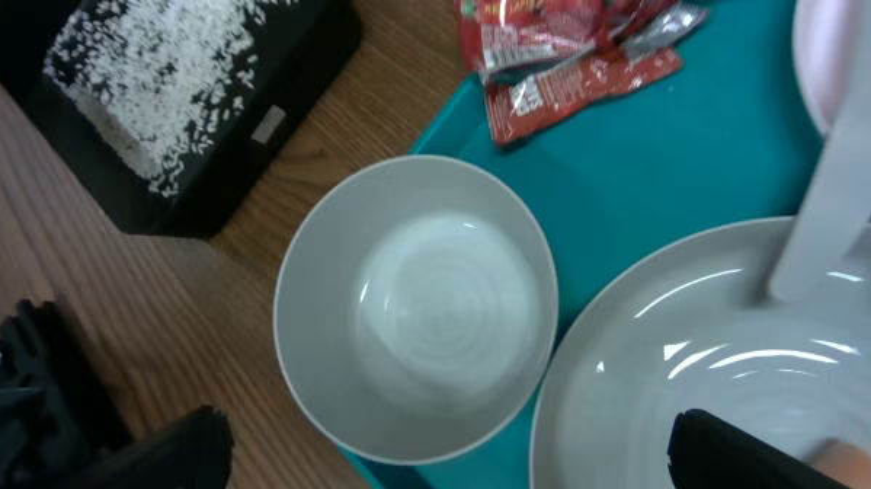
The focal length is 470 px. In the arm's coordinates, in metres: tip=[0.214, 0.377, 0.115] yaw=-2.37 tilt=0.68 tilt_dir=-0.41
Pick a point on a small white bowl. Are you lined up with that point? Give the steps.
Small white bowl: at (416, 299)
Going straight down, the gripper lands at: (516, 397)
Offset right in the image: about -0.054 m
Offset up in the image: about 0.042 m
Image right, in the arm's axes = (cos(yaw), sin(yaw)) = (cos(-2.37), sin(-2.37)) = (-0.717, -0.697)
Image up, in the arm's axes = (-sin(yaw), cos(yaw)) = (0.697, -0.717)
Move = offset right * image right + offset up * image up = -0.054 * (-0.717, -0.697) + 0.042 * (0.697, -0.717) = (0.068, 0.008) m
New position = tip + move = (0.214, 0.377) + (0.068, 0.008) = (0.282, 0.385) m
Length of the move = sqrt(0.068^2 + 0.008^2) = 0.068 m
Lined up (within 0.02 m)? 0.068 >= 0.02, so no
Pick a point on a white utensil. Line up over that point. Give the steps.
White utensil: at (858, 159)
Going straight down, the gripper lands at: (516, 397)
Offset right in the image: about 0.120 m
Offset up in the image: about 0.083 m
Image right, in the arm's axes = (cos(yaw), sin(yaw)) = (cos(-2.37), sin(-2.37)) = (-0.717, -0.697)
Image up, in the arm's axes = (-sin(yaw), cos(yaw)) = (0.697, -0.717)
Move = offset right * image right + offset up * image up = 0.120 * (-0.717, -0.697) + 0.083 * (0.697, -0.717) = (-0.028, -0.143) m
New position = tip + move = (0.214, 0.377) + (-0.028, -0.143) = (0.186, 0.234) m
Length of the move = sqrt((-0.028)^2 + (-0.143)^2) = 0.146 m
Lined up before the move (within 0.02 m)? 0.146 >= 0.02, so no
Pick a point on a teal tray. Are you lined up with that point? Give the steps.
Teal tray: at (681, 159)
Going straight down, the gripper lands at: (516, 397)
Offset right in the image: about 0.069 m
Offset up in the image: about 0.101 m
Image right, in the arm's axes = (cos(yaw), sin(yaw)) = (cos(-2.37), sin(-2.37)) = (-0.717, -0.697)
Image up, in the arm's axes = (-sin(yaw), cos(yaw)) = (0.697, -0.717)
Move = offset right * image right + offset up * image up = 0.069 * (-0.717, -0.697) + 0.101 * (0.697, -0.717) = (0.021, -0.121) m
New position = tip + move = (0.214, 0.377) + (0.021, -0.121) = (0.235, 0.256) m
Length of the move = sqrt(0.021^2 + (-0.121)^2) = 0.123 m
Lined up (within 0.02 m)? 0.123 >= 0.02, so no
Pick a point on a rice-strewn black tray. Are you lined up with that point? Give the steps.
Rice-strewn black tray: at (306, 44)
Going straight down, the gripper lands at: (516, 397)
Offset right in the image: about -0.108 m
Offset up in the image: about 0.172 m
Image right, in the arm's axes = (cos(yaw), sin(yaw)) = (cos(-2.37), sin(-2.37)) = (-0.717, -0.697)
Image up, in the arm's axes = (-sin(yaw), cos(yaw)) = (0.697, -0.717)
Move = offset right * image right + offset up * image up = -0.108 * (-0.717, -0.697) + 0.172 * (0.697, -0.717) = (0.197, -0.048) m
New position = tip + move = (0.214, 0.377) + (0.197, -0.048) = (0.411, 0.329) m
Length of the move = sqrt(0.197^2 + (-0.048)^2) = 0.203 m
Lined up (within 0.02 m)? 0.203 >= 0.02, so no
